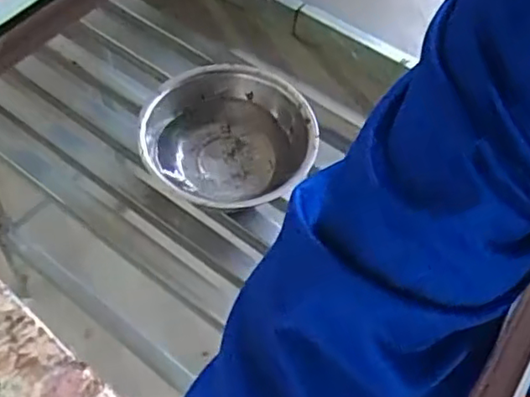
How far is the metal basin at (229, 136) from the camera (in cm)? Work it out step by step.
Edge pixels: (137, 134), (320, 134)
Real size ≈ 21.3 cm
Size in the image = 320 - 137 = 183 px
Focal length ≈ 620 px
Depth = focal length · real size / size in the image = 620 · 21.3 / 183 = 72.2 cm
